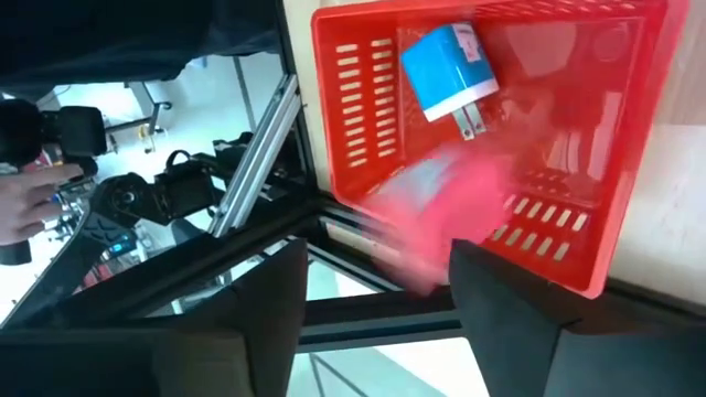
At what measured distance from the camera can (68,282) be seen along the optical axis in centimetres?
42.5

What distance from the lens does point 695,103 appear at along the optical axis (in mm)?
136

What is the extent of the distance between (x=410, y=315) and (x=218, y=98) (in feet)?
6.927

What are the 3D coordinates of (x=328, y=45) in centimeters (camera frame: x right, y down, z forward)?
(-1.2, -8.2, 19.4)

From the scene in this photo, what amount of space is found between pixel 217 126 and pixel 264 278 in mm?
2287

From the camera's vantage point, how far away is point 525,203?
0.191 meters

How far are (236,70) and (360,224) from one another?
5.618 feet

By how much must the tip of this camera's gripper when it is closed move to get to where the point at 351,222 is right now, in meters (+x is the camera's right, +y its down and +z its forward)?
(-0.009, 0.003, 0.199)

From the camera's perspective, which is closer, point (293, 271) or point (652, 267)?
point (293, 271)

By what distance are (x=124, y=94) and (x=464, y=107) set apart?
11.430 feet

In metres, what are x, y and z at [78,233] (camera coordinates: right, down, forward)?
(-0.312, 0.041, 0.408)

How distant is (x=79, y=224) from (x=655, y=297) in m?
0.515

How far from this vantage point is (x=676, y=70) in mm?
136

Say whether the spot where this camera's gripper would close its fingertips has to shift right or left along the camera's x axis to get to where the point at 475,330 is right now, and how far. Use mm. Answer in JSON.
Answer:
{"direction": "right", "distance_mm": 21}

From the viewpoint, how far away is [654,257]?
0.539 ft

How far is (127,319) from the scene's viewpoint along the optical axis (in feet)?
0.743

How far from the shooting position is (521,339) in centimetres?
7.0

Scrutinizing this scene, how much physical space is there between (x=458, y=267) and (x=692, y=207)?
12.4 cm

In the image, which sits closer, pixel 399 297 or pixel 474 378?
pixel 399 297

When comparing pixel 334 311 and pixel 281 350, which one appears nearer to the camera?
pixel 281 350

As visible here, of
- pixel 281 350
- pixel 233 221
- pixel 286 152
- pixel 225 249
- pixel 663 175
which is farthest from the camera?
pixel 286 152

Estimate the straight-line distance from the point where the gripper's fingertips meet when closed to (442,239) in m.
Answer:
0.085

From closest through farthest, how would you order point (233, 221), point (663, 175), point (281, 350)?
1. point (281, 350)
2. point (663, 175)
3. point (233, 221)

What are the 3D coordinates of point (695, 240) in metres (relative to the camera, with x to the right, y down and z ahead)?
(0.147, 0.019, 0.151)

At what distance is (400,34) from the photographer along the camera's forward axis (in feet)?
0.694

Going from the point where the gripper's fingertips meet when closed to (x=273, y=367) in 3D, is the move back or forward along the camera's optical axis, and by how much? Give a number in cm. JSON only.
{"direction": "back", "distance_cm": 3.8}

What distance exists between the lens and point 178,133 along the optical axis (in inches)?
109.38
